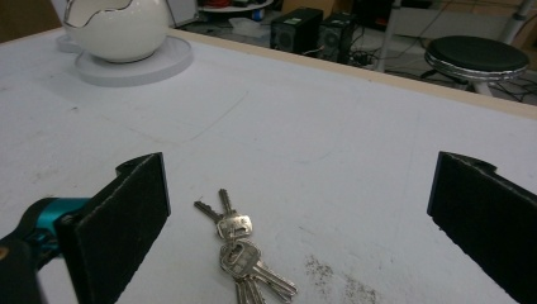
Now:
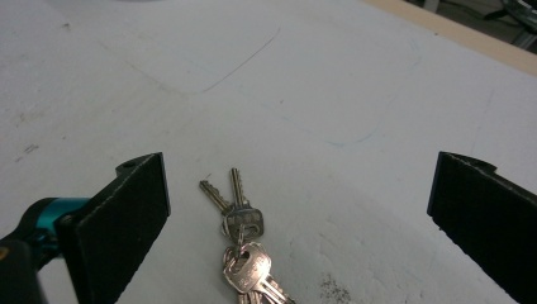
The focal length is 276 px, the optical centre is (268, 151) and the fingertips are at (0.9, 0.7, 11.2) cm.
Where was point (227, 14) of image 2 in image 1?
[205, 86]
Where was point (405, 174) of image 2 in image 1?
[362, 176]
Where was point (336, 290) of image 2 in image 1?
[319, 267]
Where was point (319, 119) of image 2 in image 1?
[287, 147]
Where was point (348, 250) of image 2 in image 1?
[325, 235]
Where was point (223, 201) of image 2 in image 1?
[215, 213]
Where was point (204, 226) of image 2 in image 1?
[200, 234]
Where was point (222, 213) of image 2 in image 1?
[215, 222]
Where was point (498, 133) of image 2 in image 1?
[429, 141]
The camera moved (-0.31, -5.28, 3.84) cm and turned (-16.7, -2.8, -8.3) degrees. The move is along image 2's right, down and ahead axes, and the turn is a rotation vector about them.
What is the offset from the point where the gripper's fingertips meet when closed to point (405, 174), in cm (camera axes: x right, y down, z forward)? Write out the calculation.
Match in image 1: (362, 176)
Lens distortion: small
Without the rotation = (362, 176) rotated by (16.7, 2.8, 8.3) degrees = (379, 110)
Parallax in y = 110 − 174 = -64 px
Pixels from centre = 110 − 151 = -41 px
Depth = (focal length × move down − pixels from centre × move ahead) ÷ parallax = (276 × (-5.28) − (-41) × 3.84) ÷ (-64) = (-1457.28 − (-157.44)) ÷ (-64) = -1299.84 ÷ (-64) = 20.3 cm
Right of the camera = (x − centre x) × depth ÷ focal length = (405 − 268) × 20.3 ÷ 276 = 10.1 cm
Down from the camera = (y − centre y) × depth ÷ focal length = (174 − 151) × 20.3 ÷ 276 = 1.7 cm
From the fingertips = (right, down, depth) − fingertips = (10.1, 1.7, 20.3) − (0.9, 0.7, 11.2) = (9.2, 1.0, 9.1) cm
Between the fingers? no
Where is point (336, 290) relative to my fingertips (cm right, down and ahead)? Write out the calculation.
Match in image 1: (319, 267)
Lens distortion: small
Without the rotation = (319, 267) rotated by (16.7, 2.8, 8.3) degrees = (318, 188)
Parallax in y = 188 − 290 = -102 px
Pixels from centre = 188 − 151 = 37 px
Depth = (focal length × move down − pixels from centre × move ahead) ÷ parallax = (276 × (-5.28) − 37 × 3.84) ÷ (-102) = (-1457.28 − 142.08) ÷ (-102) = -1599.36 ÷ (-102) = 15.7 cm
Right of the camera = (x − centre x) × depth ÷ focal length = (336 − 268) × 15.7 ÷ 276 = 3.9 cm
Down from the camera = (y − centre y) × depth ÷ focal length = (290 − 151) × 15.7 ÷ 276 = 7.9 cm
From the fingertips = (right, down, depth) − fingertips = (3.9, 7.9, 15.7) − (0.9, 0.7, 11.2) = (3.0, 7.2, 4.5) cm
Between the fingers? no
